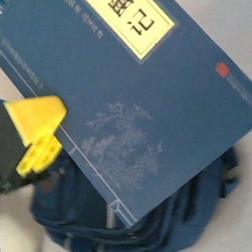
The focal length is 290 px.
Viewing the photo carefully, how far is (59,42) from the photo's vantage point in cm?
20.7

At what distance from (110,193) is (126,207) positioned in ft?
0.048

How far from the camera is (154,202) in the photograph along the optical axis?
191mm

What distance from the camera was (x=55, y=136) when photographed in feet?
0.711

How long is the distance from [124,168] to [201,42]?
3.75 inches

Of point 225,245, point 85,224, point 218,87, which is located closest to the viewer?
point 218,87

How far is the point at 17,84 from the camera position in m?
0.226

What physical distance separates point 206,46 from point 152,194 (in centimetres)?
10.0

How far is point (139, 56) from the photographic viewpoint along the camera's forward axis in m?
0.185

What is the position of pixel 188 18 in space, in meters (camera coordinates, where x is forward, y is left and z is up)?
(0.170, -0.037, 0.063)

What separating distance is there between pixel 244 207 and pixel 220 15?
1.080 ft

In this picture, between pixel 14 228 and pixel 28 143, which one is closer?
pixel 28 143

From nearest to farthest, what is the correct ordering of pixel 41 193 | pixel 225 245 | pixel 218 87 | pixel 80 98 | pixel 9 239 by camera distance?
pixel 218 87
pixel 80 98
pixel 225 245
pixel 41 193
pixel 9 239

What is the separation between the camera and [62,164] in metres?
0.569

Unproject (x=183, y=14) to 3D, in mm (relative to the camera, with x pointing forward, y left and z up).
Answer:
(170, -34, 66)

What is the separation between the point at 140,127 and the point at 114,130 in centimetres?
1.9

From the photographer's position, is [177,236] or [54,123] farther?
[177,236]

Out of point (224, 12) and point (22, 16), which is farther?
point (224, 12)

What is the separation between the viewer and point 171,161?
0.183 metres

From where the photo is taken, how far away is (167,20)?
175 mm

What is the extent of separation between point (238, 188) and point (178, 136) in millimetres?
247

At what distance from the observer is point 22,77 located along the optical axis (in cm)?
22.3

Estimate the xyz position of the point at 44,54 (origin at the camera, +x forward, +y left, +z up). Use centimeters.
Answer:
(21.4, 6.0, 5.2)
